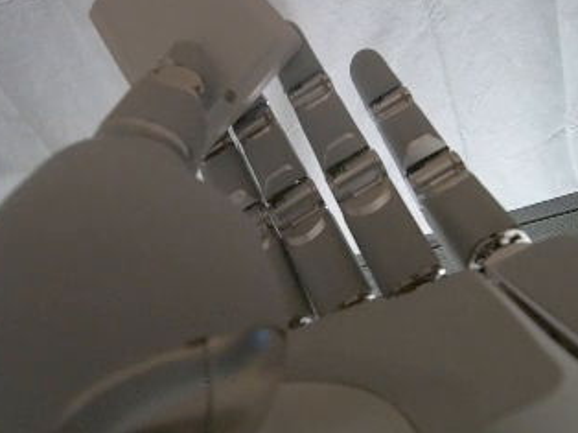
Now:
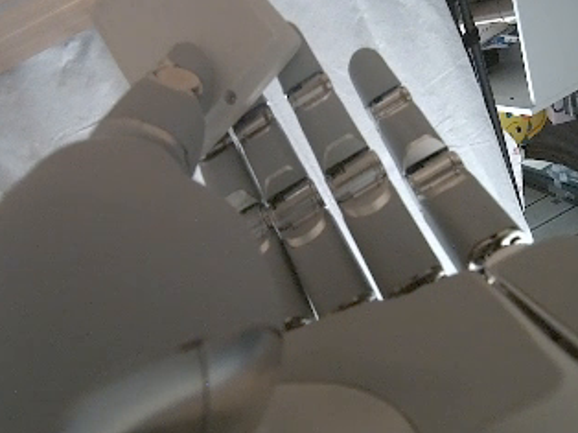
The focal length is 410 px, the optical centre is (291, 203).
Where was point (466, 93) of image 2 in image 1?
out of view
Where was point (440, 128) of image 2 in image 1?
out of view
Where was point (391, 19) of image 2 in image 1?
out of view
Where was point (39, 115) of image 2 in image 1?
out of view
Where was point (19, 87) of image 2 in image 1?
out of view
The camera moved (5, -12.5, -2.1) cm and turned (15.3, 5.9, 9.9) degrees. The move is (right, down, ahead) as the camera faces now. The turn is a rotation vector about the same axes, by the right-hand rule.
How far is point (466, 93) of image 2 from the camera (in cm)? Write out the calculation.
Same point in image 1: out of view, so can't triangulate
Depth by eye ≈ 82.2 cm
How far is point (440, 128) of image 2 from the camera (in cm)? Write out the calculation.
Same point in image 1: out of view, so can't triangulate
Depth by eye ≈ 83.0 cm
